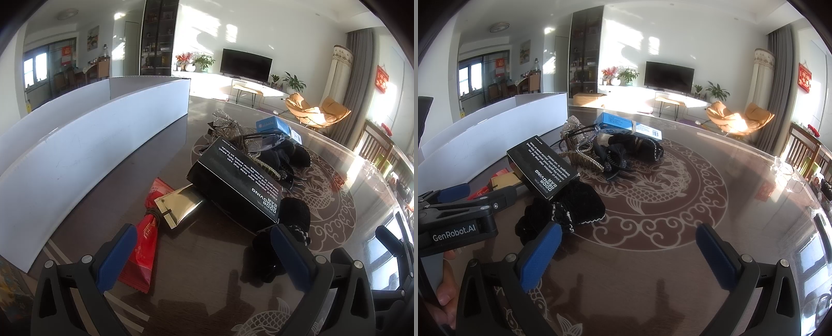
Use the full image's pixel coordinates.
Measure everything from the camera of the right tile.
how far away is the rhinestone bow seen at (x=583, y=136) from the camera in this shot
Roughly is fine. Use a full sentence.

From the lens, the rhinestone bow seen at (x=583, y=136) is about 1 ft away.

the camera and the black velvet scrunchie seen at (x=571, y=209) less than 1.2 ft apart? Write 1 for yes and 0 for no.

1

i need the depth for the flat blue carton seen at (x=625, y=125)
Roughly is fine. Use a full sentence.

The flat blue carton seen at (x=625, y=125) appears at a camera distance of 1 ft.

